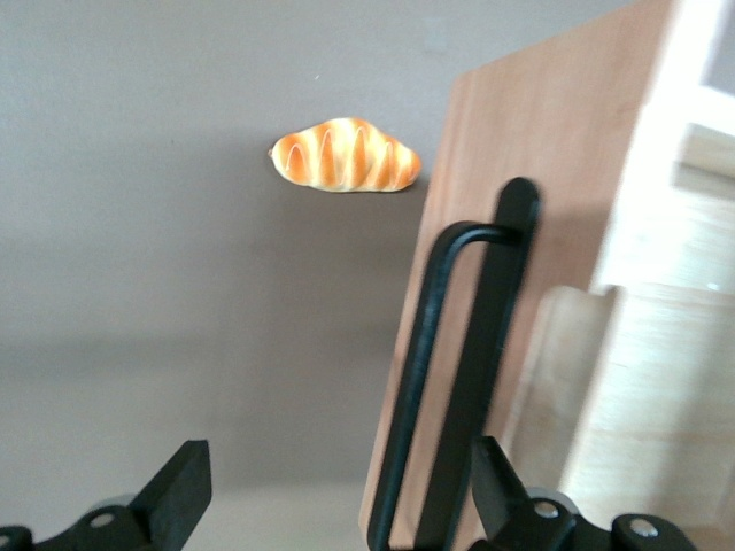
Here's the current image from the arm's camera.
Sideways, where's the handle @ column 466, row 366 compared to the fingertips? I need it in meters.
right 0.054 m
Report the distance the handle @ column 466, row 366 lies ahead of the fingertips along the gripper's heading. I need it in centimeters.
3.3 cm
